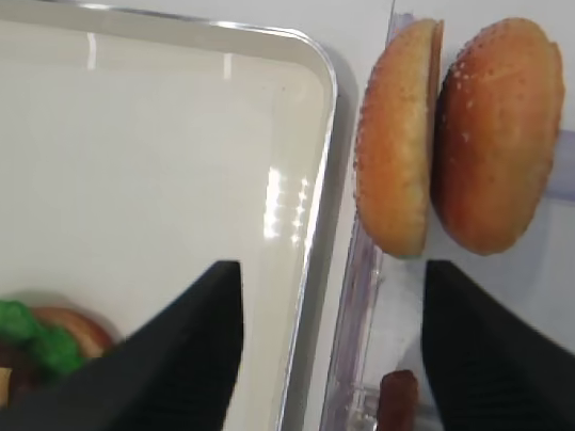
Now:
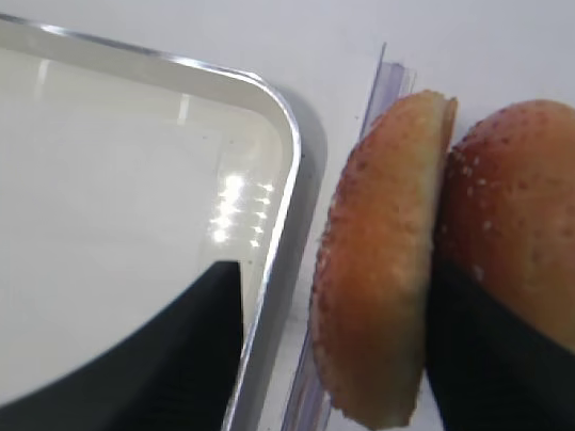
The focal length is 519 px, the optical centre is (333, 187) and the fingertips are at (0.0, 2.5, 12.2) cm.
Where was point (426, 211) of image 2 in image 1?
[422, 86]
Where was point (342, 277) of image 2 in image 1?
[372, 141]
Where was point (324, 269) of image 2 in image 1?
[361, 142]
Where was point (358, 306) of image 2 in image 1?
[384, 155]
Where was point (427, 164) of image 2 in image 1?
[422, 58]
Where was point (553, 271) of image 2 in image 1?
[512, 123]
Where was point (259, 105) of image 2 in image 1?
[301, 57]
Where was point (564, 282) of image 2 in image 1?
[520, 129]
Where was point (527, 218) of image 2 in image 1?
[494, 92]
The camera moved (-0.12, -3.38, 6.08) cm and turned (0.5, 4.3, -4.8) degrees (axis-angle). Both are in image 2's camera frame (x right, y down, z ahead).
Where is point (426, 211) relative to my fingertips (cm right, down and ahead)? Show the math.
Same point in image 1: (422, 86)
Lens distortion: small
Without the rotation = (422, 86) rotated by (-0.5, -4.3, 4.8) degrees = (390, 98)
Parallax in y = 98 - 211 = -113 px
Pixels from centre = 98 - 187 = -89 px
Depth = (focal length * move down - pixels from centre * move ahead) / parallax = (519 * (-3.38) - (-89) * 6.08) / (-113) = (-1754.22 - (-541.12)) / (-113) = -1213.1 / (-113) = 10.7 cm
Right of the camera = (x - centre x) * depth / focal length = (426 - 333) * 10.7 / 519 = 1.9 cm
Down from the camera = (y - centre y) * depth / focal length = (211 - 187) * 10.7 / 519 = 0.5 cm
From the fingertips = (right, down, depth) - fingertips = (1.9, 0.5, 10.7) - (0.0, 2.5, 12.2) = (1.9, -2.0, -1.5) cm
If I closed now, would that point be between the fingertips? no
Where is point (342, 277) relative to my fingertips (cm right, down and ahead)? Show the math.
Same point in image 1: (372, 141)
Lens distortion: small
Without the rotation = (372, 141) rotated by (-0.5, -4.3, 4.8) degrees = (337, 147)
Parallax in y = 147 - 277 = -130 px
Pixels from centre = 147 - 187 = -40 px
Depth = (focal length * move down - pixels from centre * move ahead) / parallax = (519 * (-3.38) - (-40) * 6.08) / (-130) = (-1754.22 - (-243.2)) / (-130) = -1511.02 / (-130) = 11.6 cm
Right of the camera = (x - centre x) * depth / focal length = (342 - 333) * 11.6 / 519 = 0.2 cm
Down from the camera = (y - centre y) * depth / focal length = (277 - 187) * 11.6 / 519 = 2.0 cm
From the fingertips = (right, down, depth) - fingertips = (0.2, 2.0, 11.6) - (0.0, 2.5, 12.2) = (0.2, -0.5, -0.6) cm
If I closed now, would that point be between the fingertips? yes
